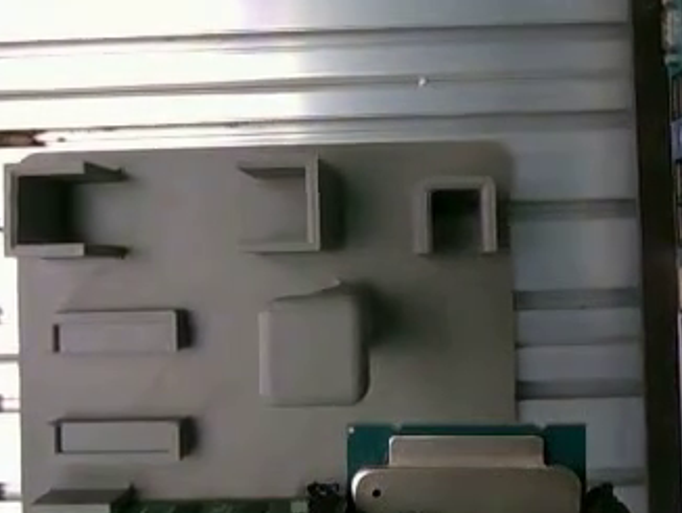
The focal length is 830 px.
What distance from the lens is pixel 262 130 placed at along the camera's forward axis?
14.75 inches

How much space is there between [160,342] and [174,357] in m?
0.013

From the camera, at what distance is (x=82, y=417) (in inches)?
14.74

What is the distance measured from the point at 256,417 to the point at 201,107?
140 mm

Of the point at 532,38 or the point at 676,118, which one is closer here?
the point at 676,118

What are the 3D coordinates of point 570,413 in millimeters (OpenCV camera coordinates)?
(101, 69, 359)

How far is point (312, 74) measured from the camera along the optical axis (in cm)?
37.2

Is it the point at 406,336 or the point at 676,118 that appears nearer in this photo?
the point at 676,118

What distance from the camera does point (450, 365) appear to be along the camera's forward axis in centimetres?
35.9

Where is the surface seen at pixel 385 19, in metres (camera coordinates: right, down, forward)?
(0.020, -0.105, 0.367)

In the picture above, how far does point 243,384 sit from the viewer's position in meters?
0.369

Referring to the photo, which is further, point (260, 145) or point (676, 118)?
point (260, 145)

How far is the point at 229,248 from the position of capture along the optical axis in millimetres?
368

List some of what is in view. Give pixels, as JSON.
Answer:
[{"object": "grey block", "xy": [258, 354]}]

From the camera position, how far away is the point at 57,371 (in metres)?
0.376

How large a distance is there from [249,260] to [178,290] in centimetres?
3.4

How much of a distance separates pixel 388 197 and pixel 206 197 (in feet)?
0.261

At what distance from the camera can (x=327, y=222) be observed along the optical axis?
0.340m
